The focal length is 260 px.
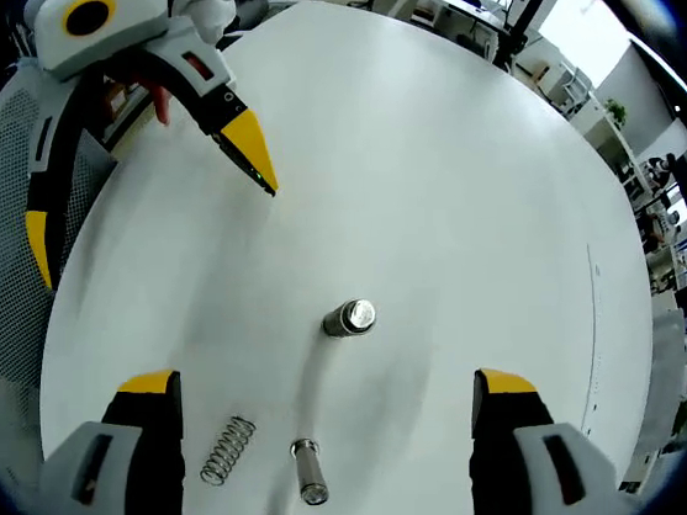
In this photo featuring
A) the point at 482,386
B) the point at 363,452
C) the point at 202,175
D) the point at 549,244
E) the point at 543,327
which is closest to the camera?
the point at 482,386

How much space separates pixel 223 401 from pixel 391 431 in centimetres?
10.8

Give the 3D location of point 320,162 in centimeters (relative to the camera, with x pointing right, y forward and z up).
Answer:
(-1.8, 19.7, 7.6)

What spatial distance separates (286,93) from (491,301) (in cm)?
27.2

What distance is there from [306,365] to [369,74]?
12.46 inches

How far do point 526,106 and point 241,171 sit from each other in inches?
21.40

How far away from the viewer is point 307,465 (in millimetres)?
97

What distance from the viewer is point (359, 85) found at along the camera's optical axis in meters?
0.247

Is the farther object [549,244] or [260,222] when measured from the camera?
[549,244]

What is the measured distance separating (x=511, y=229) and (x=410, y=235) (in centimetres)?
12.3

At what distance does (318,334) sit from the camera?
15.4 cm

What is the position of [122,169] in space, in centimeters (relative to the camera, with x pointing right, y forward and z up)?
(-19.5, 15.9, 7.8)

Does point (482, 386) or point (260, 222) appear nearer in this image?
point (482, 386)

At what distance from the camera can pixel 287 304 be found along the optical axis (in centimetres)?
15.6

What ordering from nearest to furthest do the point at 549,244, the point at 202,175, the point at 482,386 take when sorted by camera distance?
the point at 482,386 → the point at 202,175 → the point at 549,244

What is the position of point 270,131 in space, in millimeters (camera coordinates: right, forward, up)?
(-62, 199, 109)

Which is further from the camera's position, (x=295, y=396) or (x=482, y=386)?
(x=295, y=396)

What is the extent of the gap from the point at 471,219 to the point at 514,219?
6.7 cm

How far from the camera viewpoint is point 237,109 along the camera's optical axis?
113mm

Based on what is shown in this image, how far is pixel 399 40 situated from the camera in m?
0.333

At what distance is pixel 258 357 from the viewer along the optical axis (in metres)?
0.142

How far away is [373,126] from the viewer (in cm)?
22.5

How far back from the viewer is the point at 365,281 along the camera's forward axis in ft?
0.564
